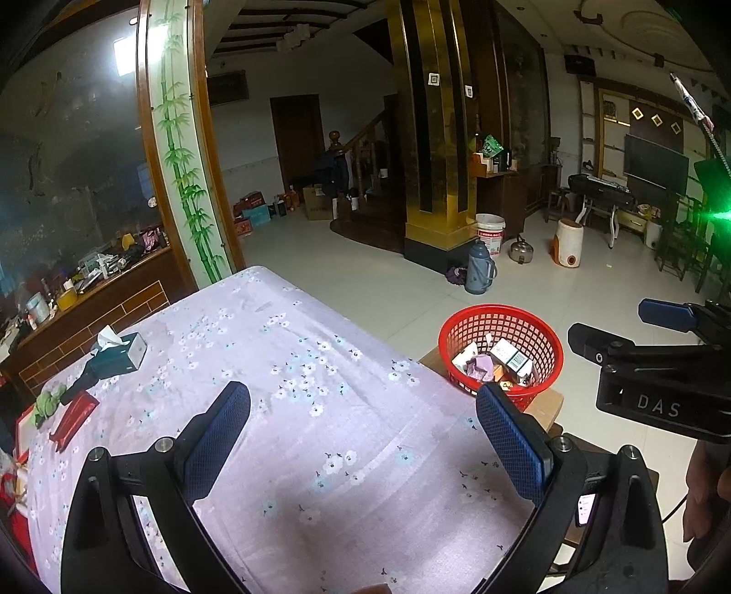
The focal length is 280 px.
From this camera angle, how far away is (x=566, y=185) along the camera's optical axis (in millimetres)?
3585

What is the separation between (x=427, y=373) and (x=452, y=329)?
102 mm

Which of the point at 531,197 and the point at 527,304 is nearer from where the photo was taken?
the point at 527,304

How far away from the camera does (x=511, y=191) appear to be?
2.302 meters

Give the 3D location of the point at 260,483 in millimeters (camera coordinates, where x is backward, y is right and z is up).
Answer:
(-281, -129, -222)

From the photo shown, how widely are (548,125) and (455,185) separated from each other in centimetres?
349.2

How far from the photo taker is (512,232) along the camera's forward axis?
2.520 metres

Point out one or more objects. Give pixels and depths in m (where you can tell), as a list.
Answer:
- red mesh basket [519,397]
- green tissue box [119,355]
- purple floral tablecloth [297,366]: 0.455 m

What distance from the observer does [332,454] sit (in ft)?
1.025

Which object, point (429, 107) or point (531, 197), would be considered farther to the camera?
point (531, 197)

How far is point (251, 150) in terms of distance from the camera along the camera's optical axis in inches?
155.69

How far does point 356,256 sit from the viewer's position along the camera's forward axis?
2.664 m

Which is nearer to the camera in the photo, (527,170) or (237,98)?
(527,170)

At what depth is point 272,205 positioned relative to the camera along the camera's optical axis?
14.178 ft

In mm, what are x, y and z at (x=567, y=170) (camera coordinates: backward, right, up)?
(-3504, 3506, 2306)

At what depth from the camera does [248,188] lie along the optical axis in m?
4.196

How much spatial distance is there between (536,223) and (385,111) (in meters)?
2.393

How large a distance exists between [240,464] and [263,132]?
504.9 cm
